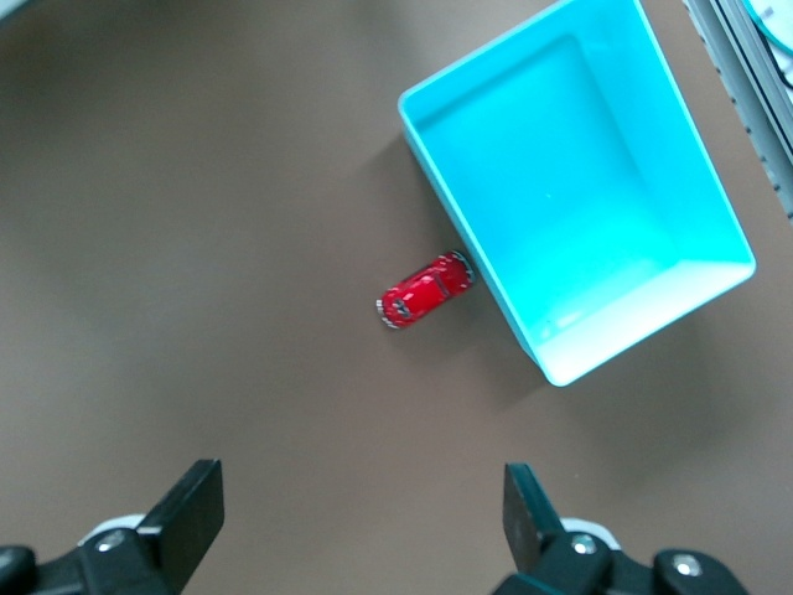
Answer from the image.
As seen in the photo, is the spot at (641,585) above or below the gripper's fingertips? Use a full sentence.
In the photo, the spot at (641,585) is below the gripper's fingertips.

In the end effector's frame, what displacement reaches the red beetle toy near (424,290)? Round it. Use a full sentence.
The displacement from the fingertips to the red beetle toy near (424,290) in the end-effector frame is 2 inches to the right, 1 inch up and 15 inches forward.

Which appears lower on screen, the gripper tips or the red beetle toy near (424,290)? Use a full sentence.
The gripper tips are lower in the frame.

